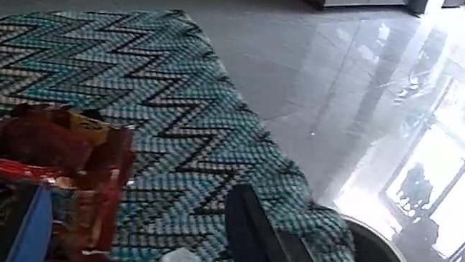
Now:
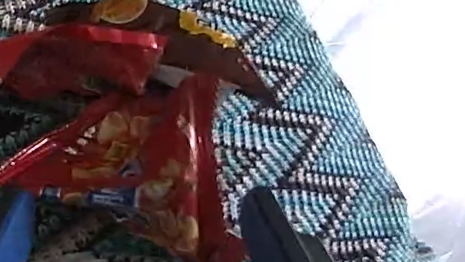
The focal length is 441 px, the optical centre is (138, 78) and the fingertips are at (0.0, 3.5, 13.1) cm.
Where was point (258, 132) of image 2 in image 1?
[182, 178]
